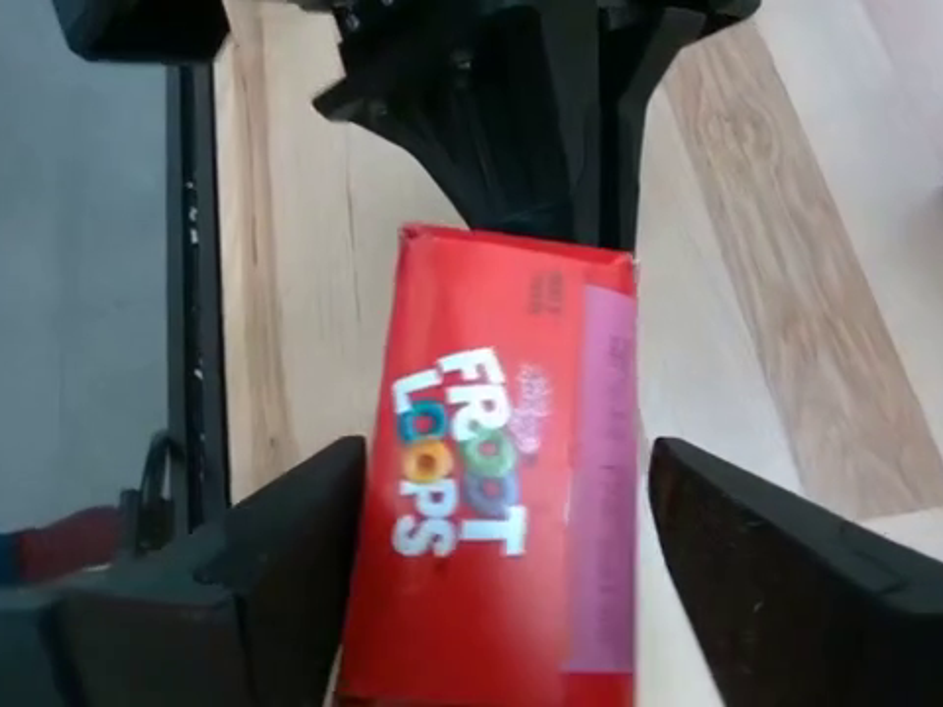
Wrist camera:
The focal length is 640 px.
Query: The red box located at <494, 578> sideways from the fingers: how far? Reply in plain English.
Result: The lateral shift required before the jaws line up with the red box located at <494, 578> is 0.5 centimeters to the left.
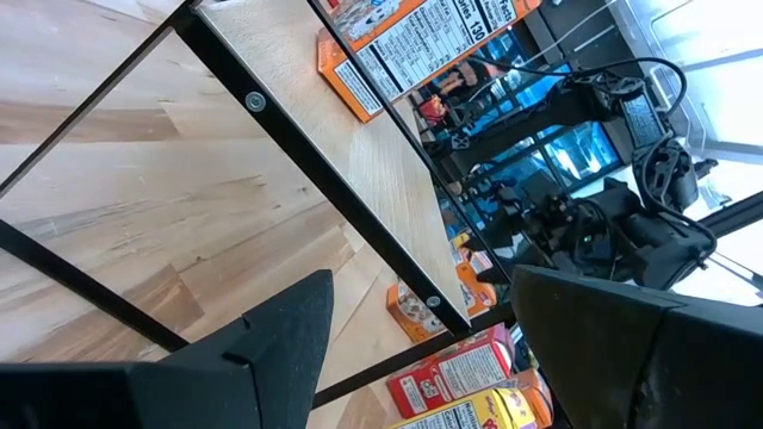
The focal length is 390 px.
Query: The box located at <470, 367> sideways from the fingers: how far? Reply in plain English.
Result: The lateral shift required before the jaws line up with the box located at <470, 367> is 7.1 centimeters to the right.
